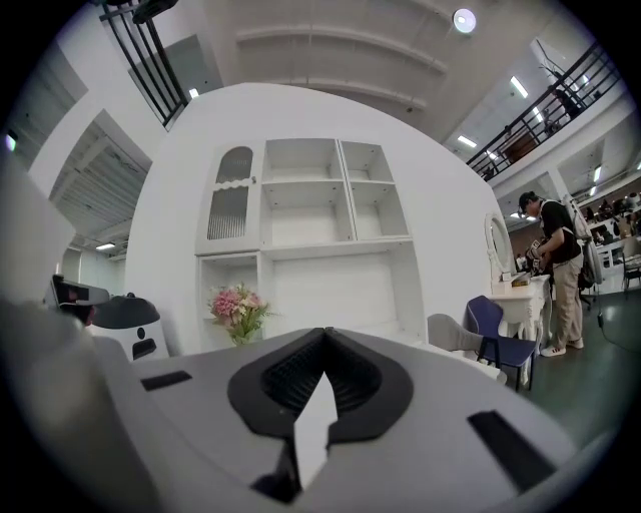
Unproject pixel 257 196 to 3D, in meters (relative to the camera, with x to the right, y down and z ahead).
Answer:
(-0.288, -0.256, 0.608)

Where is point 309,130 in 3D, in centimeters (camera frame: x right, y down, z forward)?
(-11.3, -101.6, 103.1)

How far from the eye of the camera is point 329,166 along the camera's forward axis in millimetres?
966

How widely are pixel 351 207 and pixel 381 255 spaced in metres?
0.40

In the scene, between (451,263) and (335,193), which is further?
(451,263)

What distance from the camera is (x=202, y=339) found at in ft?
1.57

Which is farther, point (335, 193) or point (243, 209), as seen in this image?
point (335, 193)

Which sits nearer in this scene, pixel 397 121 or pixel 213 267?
pixel 213 267

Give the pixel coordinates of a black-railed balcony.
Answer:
[576, 80]

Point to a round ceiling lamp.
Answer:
[463,19]

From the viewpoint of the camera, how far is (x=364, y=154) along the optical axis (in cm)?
87.2

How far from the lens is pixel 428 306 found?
34.95 inches

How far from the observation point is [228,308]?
0.29 m

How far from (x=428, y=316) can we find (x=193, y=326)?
4.872 ft

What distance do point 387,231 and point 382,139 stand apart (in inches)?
37.55

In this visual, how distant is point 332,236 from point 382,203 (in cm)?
37.9

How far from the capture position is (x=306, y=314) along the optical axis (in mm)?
791

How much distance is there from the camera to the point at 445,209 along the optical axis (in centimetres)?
107.0

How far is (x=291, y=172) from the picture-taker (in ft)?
3.10
